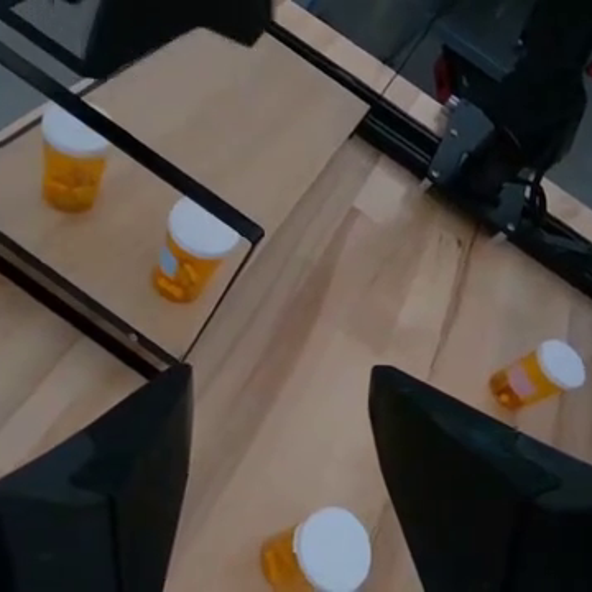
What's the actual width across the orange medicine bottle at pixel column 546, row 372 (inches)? 1.6 in
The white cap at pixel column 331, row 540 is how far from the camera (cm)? 29.9 cm
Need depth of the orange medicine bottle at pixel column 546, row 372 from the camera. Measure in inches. 17.6 in
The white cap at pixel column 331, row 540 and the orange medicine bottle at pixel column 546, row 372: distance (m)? 0.265 m
